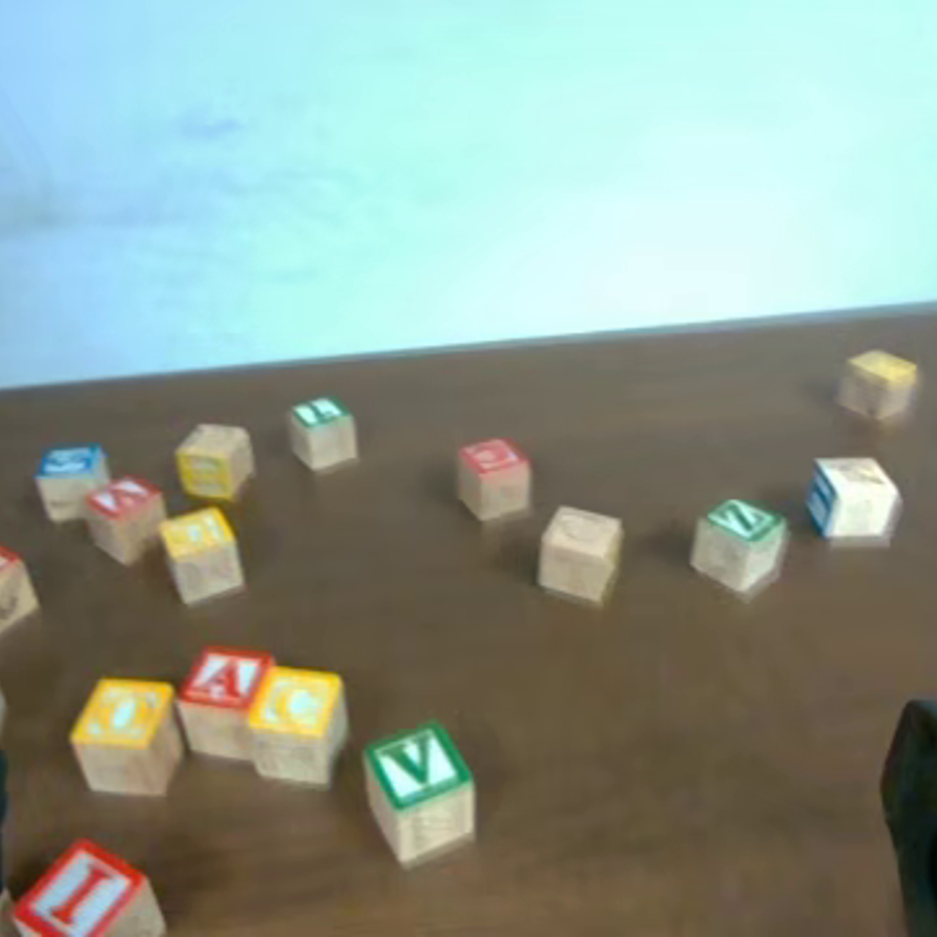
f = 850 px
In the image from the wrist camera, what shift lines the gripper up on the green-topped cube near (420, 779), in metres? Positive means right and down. (0.001, 0.152)
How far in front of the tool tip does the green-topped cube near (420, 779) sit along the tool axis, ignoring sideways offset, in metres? 0.144
